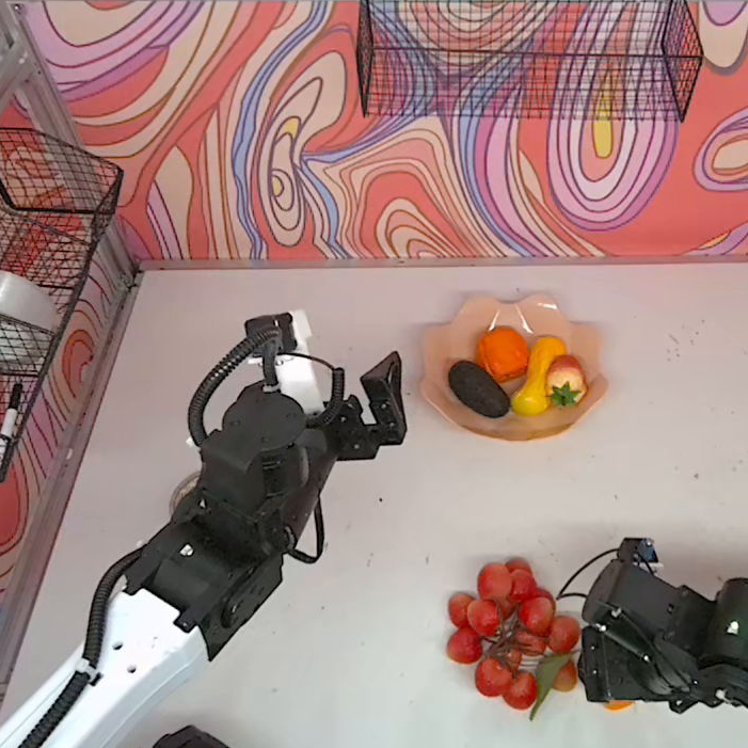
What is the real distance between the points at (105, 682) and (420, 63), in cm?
82.1
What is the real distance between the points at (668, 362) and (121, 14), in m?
0.848
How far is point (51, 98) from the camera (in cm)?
102.2
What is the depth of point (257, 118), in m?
1.091
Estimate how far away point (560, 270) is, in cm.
126.5
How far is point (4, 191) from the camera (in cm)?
89.7
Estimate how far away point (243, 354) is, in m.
0.497
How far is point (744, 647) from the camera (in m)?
0.563
